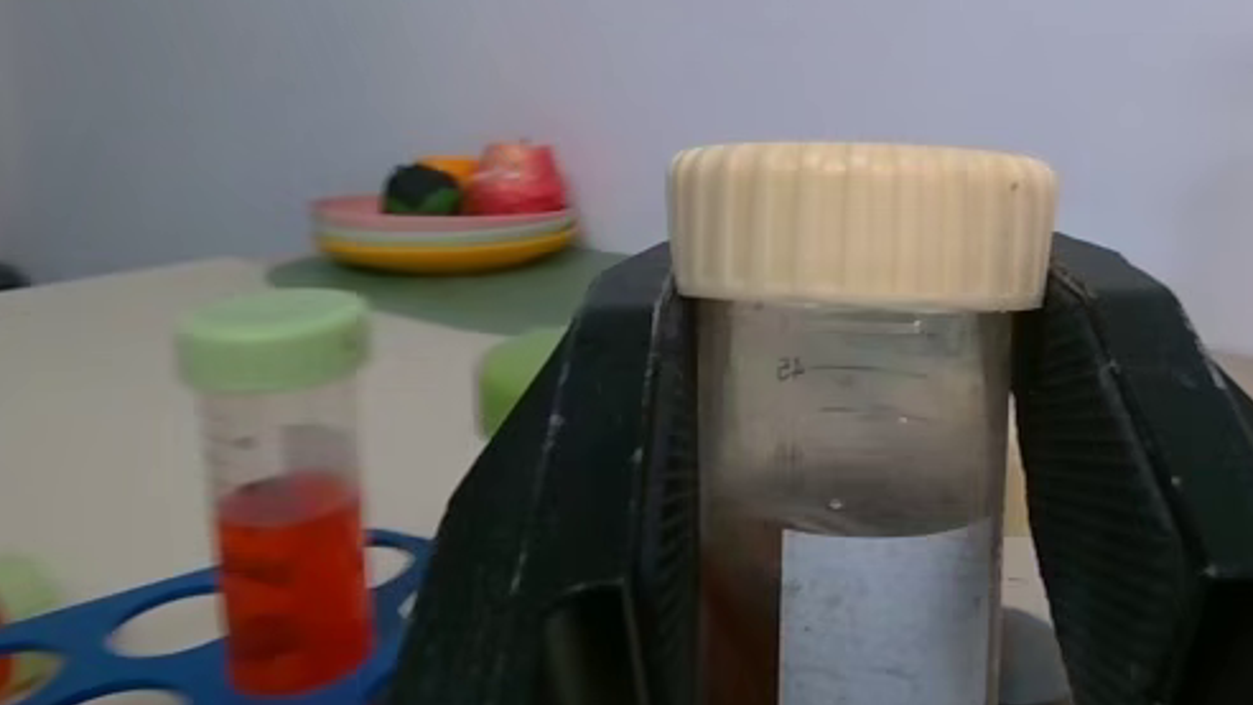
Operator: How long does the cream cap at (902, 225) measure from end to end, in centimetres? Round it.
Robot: About 3 cm
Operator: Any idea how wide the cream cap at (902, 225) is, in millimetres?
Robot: About 12 mm
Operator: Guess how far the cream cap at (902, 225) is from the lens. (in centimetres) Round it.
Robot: About 7 cm
